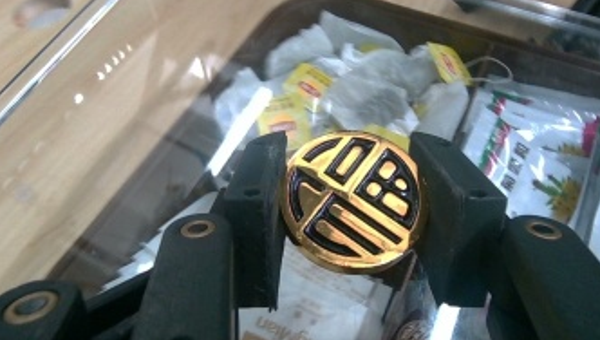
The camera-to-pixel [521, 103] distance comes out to 22 centimeters.
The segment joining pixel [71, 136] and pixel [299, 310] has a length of 20 centimeters.
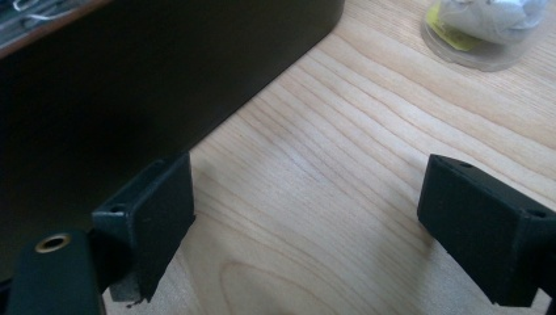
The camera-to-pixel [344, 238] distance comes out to 10 centimeters.
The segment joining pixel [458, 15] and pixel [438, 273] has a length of 11 centimeters.
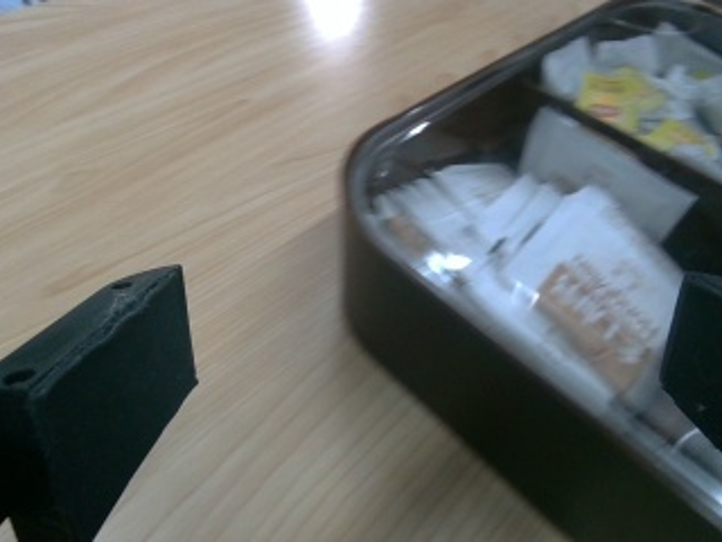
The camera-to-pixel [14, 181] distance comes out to 24 centimeters.
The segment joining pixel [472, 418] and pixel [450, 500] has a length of 3 centimeters.
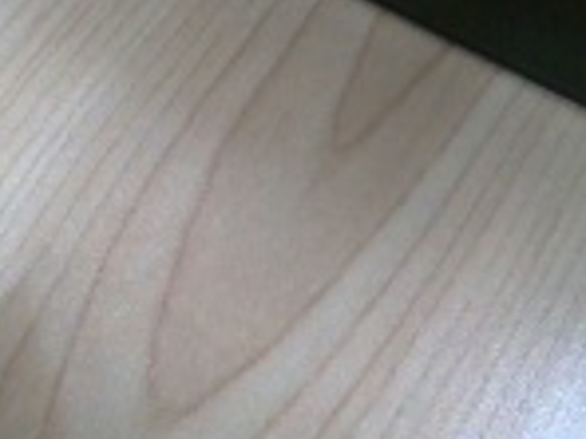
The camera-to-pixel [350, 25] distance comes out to 12 centimeters.
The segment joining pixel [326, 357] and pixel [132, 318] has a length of 2 centimeters.
